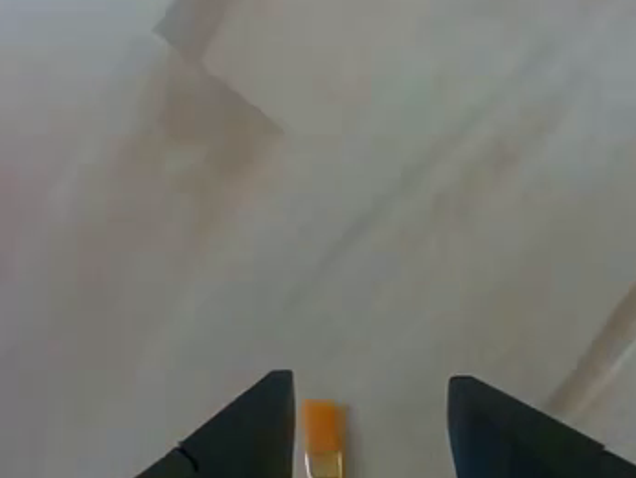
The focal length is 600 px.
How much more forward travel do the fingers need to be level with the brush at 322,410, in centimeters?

2.1 cm

